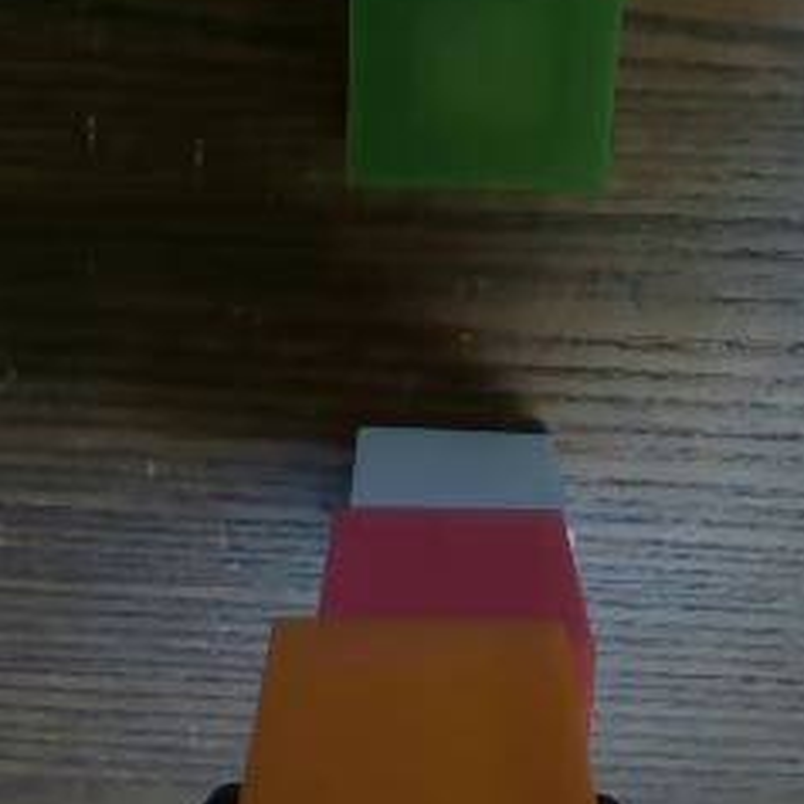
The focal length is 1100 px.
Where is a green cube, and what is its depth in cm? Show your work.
Pixel: (490, 45)
Edges: (349, 44), (617, 53)
Size in the image = √((617 - 349)² + (53 - 44)²) = 268 px
Actual size ≈ 2.6 cm
Distance = focal length × actual size / size in the image = 1100 × 2.6 / 268 = 10.7 cm
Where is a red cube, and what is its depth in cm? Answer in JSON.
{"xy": [466, 585], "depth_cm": 11.2}
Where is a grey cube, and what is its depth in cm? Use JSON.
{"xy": [456, 469], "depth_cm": 14.0}
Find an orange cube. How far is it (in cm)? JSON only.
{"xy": [418, 758], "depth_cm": 8.1}
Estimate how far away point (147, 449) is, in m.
0.151
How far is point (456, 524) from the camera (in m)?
0.122
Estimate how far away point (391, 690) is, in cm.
8.6
